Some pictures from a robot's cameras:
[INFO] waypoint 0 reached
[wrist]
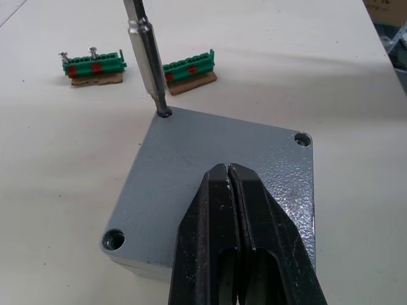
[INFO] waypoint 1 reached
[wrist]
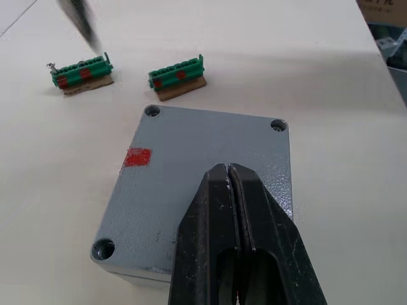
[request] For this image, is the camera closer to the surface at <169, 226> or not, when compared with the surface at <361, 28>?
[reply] yes
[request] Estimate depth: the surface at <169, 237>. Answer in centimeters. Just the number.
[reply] 9.2
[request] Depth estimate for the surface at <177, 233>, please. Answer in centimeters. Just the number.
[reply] 6.4
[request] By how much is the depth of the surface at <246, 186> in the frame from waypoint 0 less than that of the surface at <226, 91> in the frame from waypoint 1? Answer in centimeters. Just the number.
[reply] 14.8
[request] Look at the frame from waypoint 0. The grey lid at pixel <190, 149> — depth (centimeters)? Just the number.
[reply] 11.2
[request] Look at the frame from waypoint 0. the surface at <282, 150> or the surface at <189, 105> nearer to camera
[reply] surface at <282, 150>
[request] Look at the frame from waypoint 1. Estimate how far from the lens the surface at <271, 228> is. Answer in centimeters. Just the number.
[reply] 6.2
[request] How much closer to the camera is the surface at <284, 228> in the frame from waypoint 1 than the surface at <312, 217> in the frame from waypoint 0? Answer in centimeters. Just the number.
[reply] 3.3
